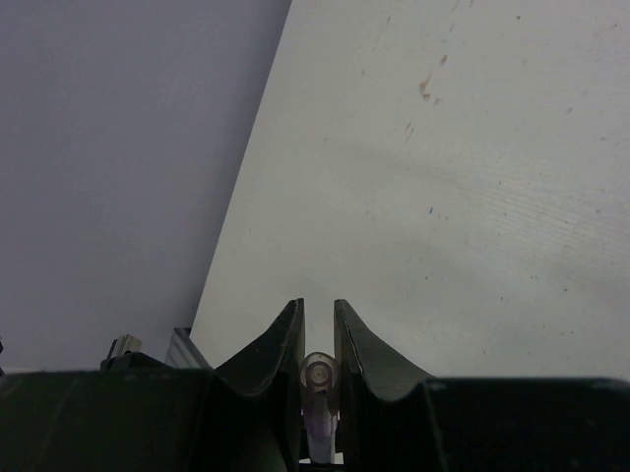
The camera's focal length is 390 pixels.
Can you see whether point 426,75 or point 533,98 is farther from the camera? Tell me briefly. Between point 426,75 and point 533,98, the one lying at greater depth is point 426,75.
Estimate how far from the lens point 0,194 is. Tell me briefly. From the viewpoint of this photo, point 0,194 is 481 millimeters away.
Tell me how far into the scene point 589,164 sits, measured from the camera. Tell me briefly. The z-distance from the camera to point 589,164 is 280 millimeters.
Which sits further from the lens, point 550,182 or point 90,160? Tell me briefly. When point 90,160 and point 550,182 are compared by camera distance, the farther is point 90,160.
